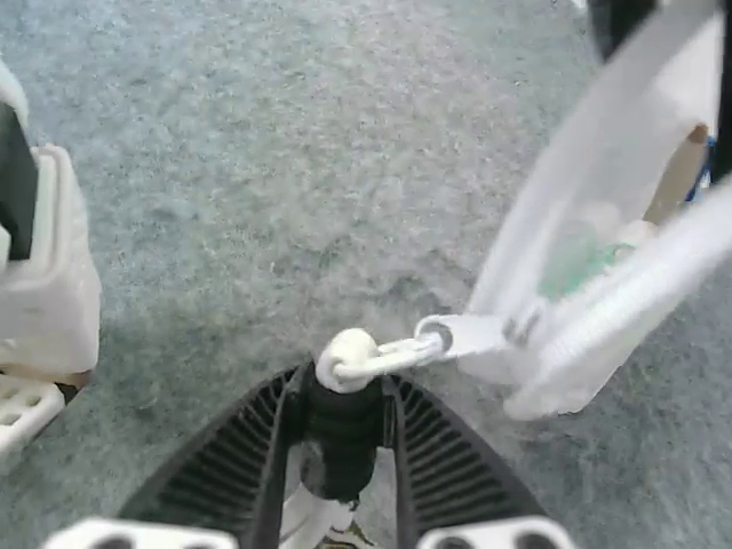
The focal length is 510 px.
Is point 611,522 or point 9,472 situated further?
point 611,522

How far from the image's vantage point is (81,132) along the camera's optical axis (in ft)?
0.89

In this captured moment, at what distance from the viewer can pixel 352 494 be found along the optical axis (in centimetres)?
13.1

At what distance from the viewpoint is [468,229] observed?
1.028 feet

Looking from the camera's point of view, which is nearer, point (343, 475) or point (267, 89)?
point (343, 475)

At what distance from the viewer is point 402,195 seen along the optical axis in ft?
1.02

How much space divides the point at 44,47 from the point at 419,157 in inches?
8.80

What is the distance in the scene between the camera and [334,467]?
0.12m

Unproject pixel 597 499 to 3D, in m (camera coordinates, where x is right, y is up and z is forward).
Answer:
(0.110, -0.112, 0.258)

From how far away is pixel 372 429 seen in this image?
11.8 centimetres

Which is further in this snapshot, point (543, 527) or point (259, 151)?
point (259, 151)

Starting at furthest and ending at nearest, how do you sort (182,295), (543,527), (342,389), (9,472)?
(182,295)
(9,472)
(342,389)
(543,527)

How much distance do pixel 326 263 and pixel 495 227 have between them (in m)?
0.11

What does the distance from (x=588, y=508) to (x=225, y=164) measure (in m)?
0.26

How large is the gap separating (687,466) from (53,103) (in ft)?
1.29

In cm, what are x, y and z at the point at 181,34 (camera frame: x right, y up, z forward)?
(-12.1, 14.9, 32.0)

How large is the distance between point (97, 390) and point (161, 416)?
29 millimetres

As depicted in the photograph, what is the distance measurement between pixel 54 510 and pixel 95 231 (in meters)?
0.12

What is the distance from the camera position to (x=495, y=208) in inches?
12.92

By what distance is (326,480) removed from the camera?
12.4cm

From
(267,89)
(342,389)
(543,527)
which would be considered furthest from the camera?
(267,89)

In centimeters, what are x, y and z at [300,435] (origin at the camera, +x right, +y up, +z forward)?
(-1.8, -3.7, 11.9)

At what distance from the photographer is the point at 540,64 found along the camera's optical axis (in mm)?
413
